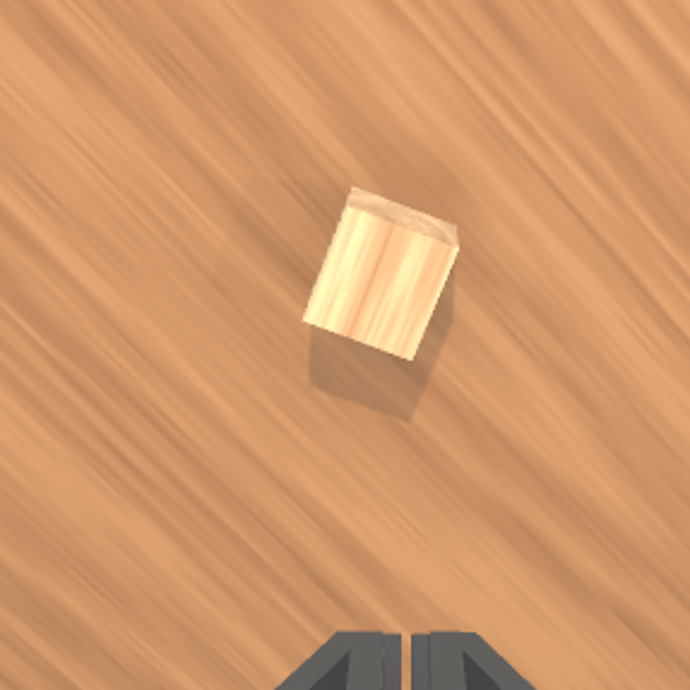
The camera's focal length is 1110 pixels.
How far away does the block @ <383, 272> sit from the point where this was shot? approx. 24.7 centimetres
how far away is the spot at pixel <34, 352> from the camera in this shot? approx. 28.2 centimetres
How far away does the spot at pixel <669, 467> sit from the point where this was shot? approx. 28.2 centimetres
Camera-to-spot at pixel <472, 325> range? approx. 27.2 centimetres
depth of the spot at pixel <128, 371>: approx. 28.2 centimetres
